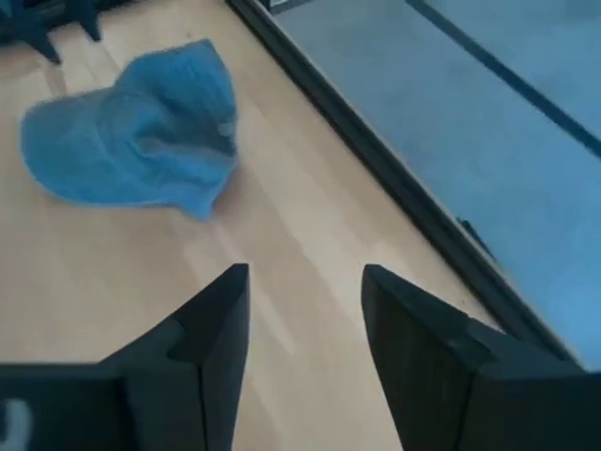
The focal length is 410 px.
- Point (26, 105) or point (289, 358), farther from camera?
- Point (26, 105)
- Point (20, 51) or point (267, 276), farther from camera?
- Point (20, 51)
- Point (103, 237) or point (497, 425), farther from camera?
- Point (103, 237)
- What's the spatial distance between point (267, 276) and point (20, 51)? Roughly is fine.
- About 417mm
